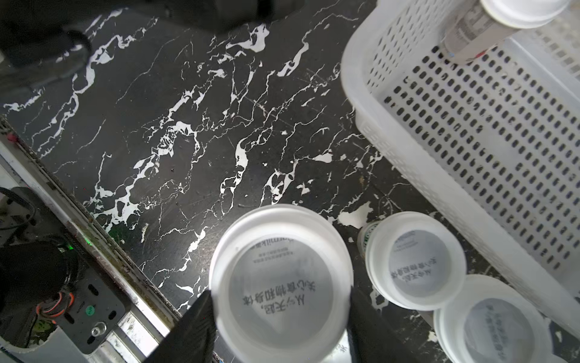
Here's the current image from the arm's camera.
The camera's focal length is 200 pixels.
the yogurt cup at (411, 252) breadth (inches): 2.9
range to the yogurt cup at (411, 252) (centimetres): 16.6
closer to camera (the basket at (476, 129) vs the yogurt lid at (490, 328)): yogurt lid
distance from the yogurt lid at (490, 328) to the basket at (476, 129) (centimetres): 19.5
